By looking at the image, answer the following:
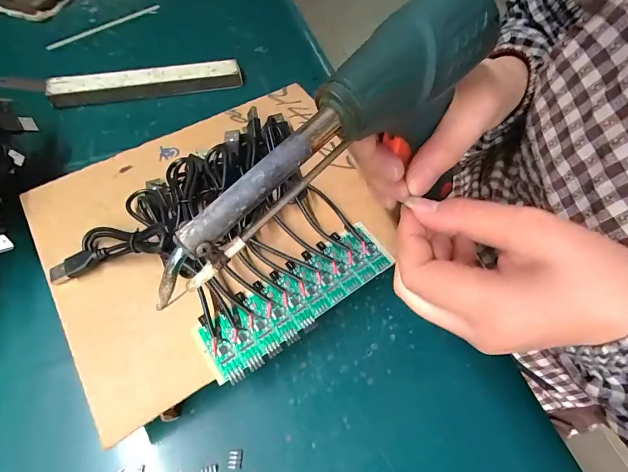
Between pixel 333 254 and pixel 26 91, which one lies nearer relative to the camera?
pixel 333 254

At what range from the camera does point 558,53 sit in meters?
0.228

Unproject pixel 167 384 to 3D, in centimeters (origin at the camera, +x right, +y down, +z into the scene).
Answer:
(-8.8, 8.9, 20.3)

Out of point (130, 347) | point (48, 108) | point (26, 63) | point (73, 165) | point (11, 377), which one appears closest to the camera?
point (130, 347)

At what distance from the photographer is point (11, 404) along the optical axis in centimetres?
22.9

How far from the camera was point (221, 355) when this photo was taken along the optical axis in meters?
0.210

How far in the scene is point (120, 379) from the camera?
0.203 m

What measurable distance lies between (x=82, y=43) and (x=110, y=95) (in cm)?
13.3

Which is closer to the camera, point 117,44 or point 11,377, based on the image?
point 11,377

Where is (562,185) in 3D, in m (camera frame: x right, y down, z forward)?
(0.169, -0.034, 0.228)

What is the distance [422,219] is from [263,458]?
179 mm

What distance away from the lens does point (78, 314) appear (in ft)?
0.726

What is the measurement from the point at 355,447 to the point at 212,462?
0.298 ft

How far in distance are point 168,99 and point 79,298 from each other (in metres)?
0.250

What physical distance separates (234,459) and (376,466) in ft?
0.294

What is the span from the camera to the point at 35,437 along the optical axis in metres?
0.221

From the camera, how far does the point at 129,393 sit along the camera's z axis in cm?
20.0

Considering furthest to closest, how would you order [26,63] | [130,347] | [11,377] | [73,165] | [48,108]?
[26,63] > [48,108] > [73,165] > [11,377] > [130,347]

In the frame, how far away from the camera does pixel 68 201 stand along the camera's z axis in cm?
26.3

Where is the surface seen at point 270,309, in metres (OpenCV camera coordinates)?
(-0.029, 0.049, 0.225)

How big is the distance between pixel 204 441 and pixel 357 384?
107mm

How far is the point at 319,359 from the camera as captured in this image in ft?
0.800

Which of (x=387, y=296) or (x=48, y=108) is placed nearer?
(x=387, y=296)
